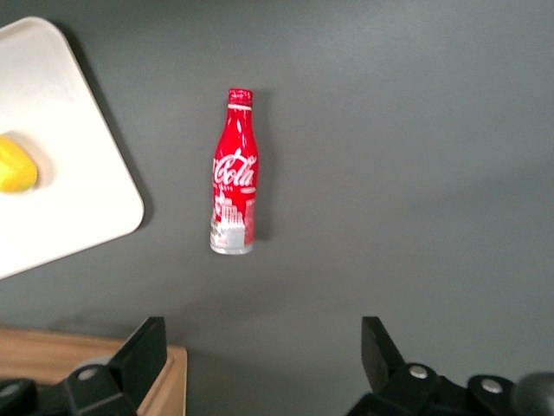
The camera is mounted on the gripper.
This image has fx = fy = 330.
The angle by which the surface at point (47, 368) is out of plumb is 0 deg.
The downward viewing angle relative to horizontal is 76 deg.
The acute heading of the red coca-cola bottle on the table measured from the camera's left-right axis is 86 deg.
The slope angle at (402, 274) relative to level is 0 deg.
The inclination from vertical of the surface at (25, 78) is 90 deg.
